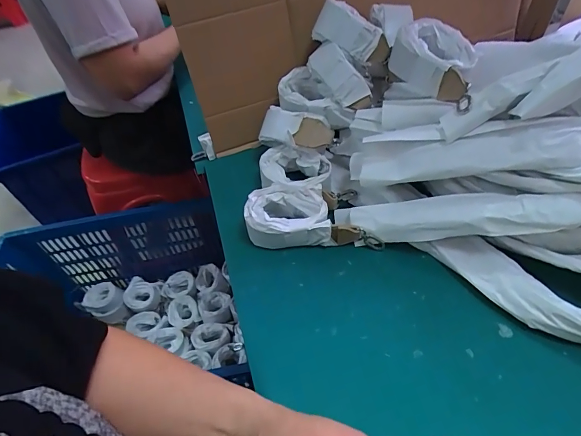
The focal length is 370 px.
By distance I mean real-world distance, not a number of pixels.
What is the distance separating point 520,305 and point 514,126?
0.195m

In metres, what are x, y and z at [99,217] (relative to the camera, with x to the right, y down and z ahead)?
(-0.527, -0.001, 1.027)

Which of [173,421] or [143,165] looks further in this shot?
[143,165]

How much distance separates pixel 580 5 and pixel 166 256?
1.189 m

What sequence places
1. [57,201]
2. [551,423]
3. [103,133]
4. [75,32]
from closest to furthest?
[551,423] < [75,32] < [103,133] < [57,201]

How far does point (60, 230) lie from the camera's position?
41.47 inches

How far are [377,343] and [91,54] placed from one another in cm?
69.4

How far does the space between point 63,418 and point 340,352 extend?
0.899 feet

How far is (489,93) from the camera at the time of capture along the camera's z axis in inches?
16.29

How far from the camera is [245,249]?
0.511 m

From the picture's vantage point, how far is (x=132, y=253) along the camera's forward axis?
1156 millimetres

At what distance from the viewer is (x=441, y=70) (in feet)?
1.463

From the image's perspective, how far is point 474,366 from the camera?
15.05 inches

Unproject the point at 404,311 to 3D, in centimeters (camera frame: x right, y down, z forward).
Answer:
(13.0, 10.7, 42.7)

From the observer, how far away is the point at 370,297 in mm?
443

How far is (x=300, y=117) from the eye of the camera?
1.733ft

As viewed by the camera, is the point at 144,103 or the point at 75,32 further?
the point at 144,103

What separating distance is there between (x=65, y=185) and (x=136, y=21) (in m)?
0.752

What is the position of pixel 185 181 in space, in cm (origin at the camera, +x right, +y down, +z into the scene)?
(-29.2, -10.2, 103.9)

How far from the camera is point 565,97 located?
38.4 cm

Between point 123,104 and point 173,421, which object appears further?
point 123,104

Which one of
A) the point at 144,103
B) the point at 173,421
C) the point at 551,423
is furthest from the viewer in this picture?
the point at 144,103

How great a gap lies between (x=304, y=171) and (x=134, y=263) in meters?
0.863
